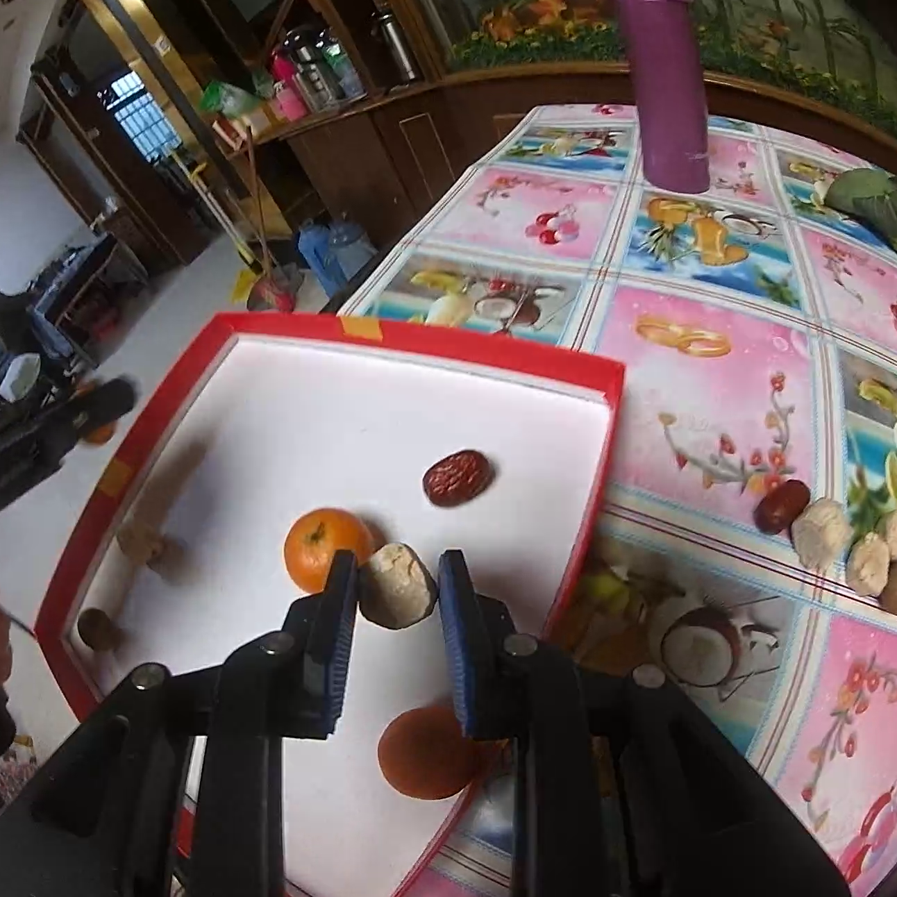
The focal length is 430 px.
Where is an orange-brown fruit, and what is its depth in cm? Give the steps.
Position in the image: (324, 531)
Opposite edges: (287, 569), (361, 521)
Apparent span = √((361 - 287)² + (569 - 521)²) = 88 px
Actual span ≈ 3.4 cm
Depth = focal length × actual span / apparent span = 430 × 3.4 / 88 = 16.6 cm
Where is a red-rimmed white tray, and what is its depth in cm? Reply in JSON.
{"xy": [278, 418], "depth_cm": 23.6}
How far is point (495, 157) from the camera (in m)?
0.343
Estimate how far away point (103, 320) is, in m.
3.074
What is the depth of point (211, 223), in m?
3.248
